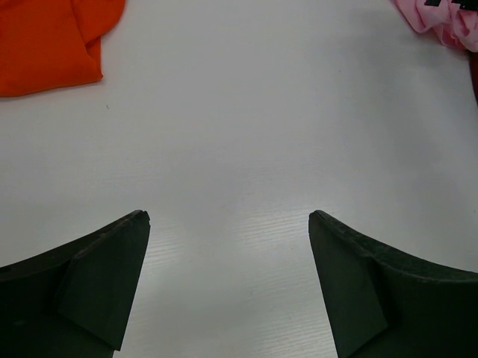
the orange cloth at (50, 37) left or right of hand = left
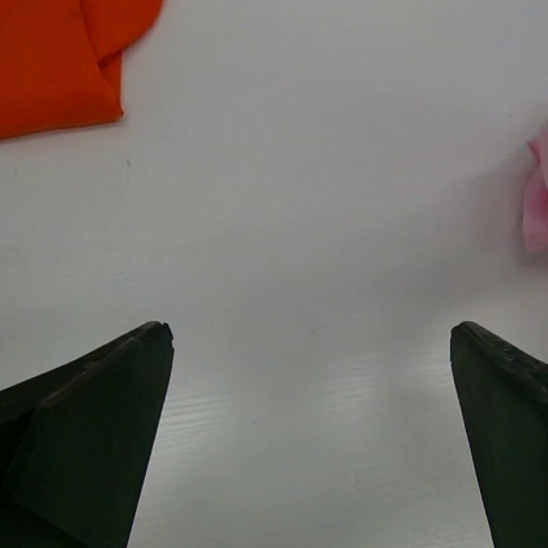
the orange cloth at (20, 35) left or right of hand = left
